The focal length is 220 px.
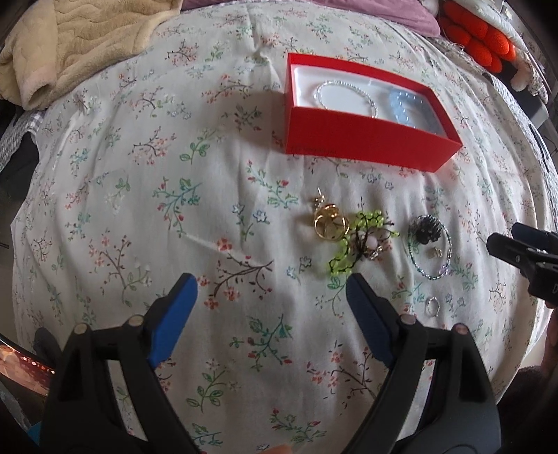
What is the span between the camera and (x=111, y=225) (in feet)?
0.527

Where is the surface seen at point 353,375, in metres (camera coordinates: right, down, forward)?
(0.062, 0.115, 0.119)

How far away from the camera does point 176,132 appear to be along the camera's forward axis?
0.623 ft

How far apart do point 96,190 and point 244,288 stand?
19.1 centimetres

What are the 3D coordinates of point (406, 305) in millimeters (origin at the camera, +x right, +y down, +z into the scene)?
(109, 69, 136)

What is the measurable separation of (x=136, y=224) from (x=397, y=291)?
0.737ft

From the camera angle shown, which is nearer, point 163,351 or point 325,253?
point 163,351

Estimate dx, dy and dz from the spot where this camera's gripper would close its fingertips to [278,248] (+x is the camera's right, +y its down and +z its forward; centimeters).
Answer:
(0.6, -1.4, 2.4)

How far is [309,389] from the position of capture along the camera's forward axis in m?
0.114

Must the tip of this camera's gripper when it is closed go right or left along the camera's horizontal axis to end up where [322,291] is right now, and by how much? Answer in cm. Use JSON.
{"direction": "right", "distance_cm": 3.9}

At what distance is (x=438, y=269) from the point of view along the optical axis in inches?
5.97

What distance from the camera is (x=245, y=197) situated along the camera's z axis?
6.49 inches

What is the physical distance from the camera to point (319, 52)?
0.808 ft

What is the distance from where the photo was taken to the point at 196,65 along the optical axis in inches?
9.58

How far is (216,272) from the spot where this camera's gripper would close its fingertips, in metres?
0.042

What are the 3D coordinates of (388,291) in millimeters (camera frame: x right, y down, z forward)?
(94, 57, 145)

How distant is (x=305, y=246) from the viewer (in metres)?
0.160

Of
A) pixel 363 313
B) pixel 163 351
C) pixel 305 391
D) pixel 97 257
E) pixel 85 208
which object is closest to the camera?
pixel 163 351

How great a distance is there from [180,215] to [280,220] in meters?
0.079

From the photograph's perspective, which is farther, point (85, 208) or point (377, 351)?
point (85, 208)

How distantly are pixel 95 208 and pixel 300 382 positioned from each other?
0.242 meters

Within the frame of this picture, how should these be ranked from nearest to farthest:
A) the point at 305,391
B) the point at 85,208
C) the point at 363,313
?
the point at 363,313 → the point at 305,391 → the point at 85,208

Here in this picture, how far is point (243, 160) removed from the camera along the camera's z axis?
176 mm

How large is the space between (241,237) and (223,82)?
0.187m

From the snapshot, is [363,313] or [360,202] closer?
[363,313]

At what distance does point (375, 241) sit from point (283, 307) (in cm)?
8.9

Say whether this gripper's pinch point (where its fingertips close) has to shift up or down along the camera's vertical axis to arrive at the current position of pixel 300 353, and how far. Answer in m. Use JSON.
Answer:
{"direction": "down", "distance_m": 0.057}
